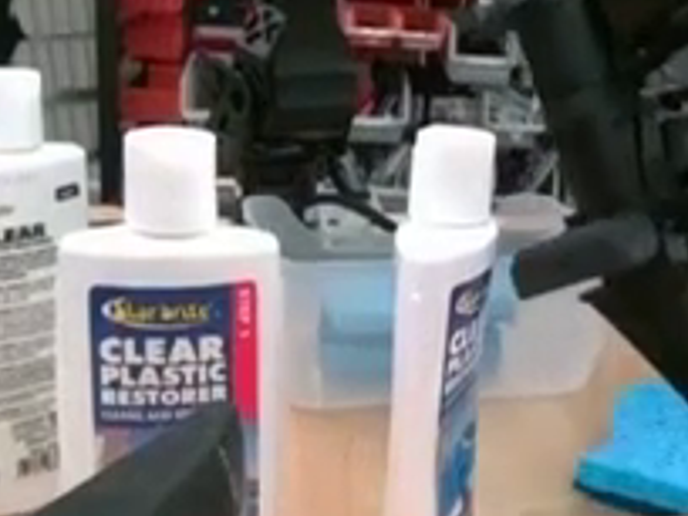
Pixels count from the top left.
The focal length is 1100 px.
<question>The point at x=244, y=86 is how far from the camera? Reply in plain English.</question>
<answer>The depth is 70.9 cm.</answer>
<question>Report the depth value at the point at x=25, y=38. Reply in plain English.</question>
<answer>Close to 291.7 cm.</answer>
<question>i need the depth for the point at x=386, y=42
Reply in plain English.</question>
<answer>Depth: 234.6 cm.</answer>
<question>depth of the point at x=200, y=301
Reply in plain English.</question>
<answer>It's 32.8 cm away.</answer>
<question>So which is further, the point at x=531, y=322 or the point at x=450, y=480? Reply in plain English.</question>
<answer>That would be the point at x=531, y=322.</answer>
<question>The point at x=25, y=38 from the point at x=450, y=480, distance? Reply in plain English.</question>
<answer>The distance is about 279.1 cm.</answer>
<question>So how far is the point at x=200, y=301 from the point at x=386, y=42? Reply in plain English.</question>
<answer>approx 207.8 cm</answer>
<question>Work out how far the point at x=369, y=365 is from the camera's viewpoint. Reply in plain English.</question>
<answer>About 55.4 cm from the camera.</answer>
